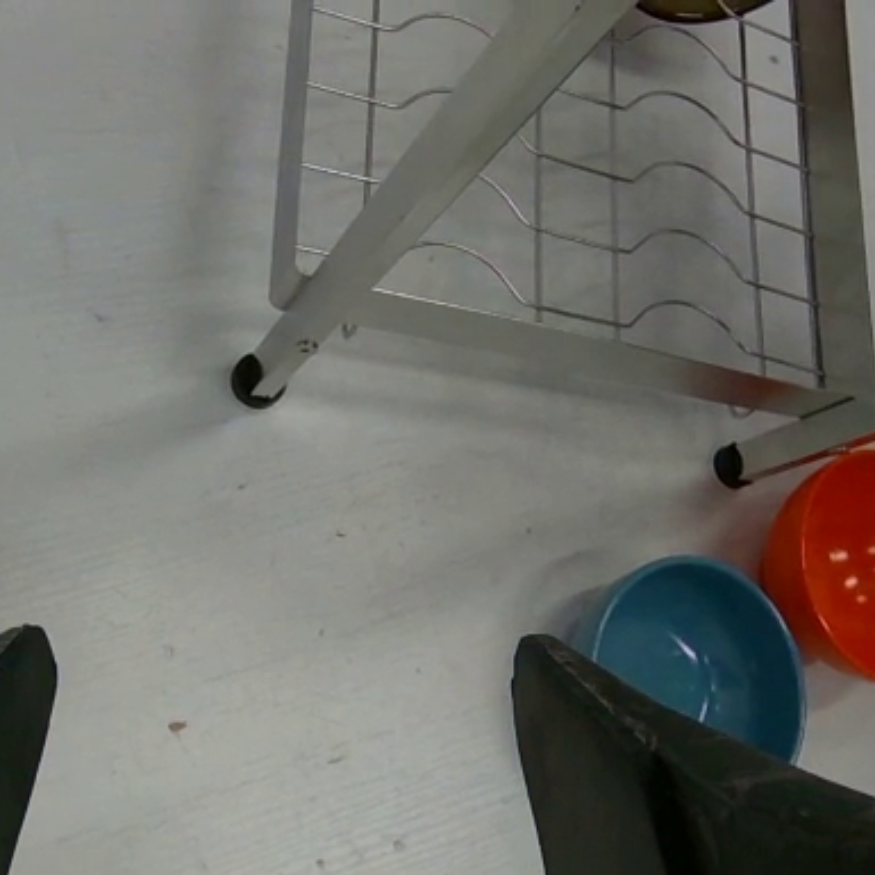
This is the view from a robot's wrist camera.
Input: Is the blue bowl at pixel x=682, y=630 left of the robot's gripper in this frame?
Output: No
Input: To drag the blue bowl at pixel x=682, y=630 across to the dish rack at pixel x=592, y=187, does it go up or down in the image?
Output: Up
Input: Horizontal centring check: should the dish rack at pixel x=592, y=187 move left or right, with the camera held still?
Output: Left
